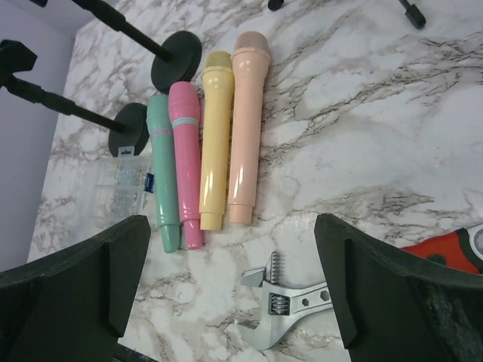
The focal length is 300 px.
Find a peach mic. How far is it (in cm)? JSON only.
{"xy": [250, 58], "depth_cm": 34.9}
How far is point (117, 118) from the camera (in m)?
0.546
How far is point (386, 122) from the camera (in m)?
0.284
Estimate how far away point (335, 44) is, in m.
0.334
